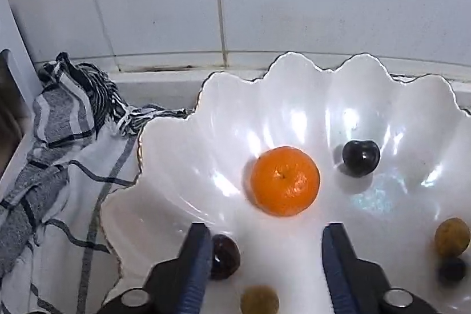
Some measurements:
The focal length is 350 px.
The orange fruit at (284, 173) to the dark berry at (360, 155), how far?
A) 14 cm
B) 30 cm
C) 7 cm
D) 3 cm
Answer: C
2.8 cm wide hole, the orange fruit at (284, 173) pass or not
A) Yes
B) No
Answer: B
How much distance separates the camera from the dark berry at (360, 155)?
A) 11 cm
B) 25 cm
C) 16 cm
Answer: B
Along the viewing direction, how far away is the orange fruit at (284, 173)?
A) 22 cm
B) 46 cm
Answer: A
